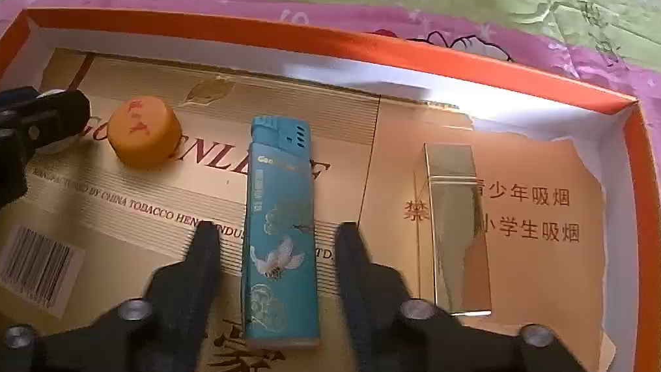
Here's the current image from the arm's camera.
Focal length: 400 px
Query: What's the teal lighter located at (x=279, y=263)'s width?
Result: around 2.2 cm
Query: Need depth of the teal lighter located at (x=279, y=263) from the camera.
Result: around 11.6 cm
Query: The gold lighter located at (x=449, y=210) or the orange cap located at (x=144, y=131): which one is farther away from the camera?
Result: the orange cap
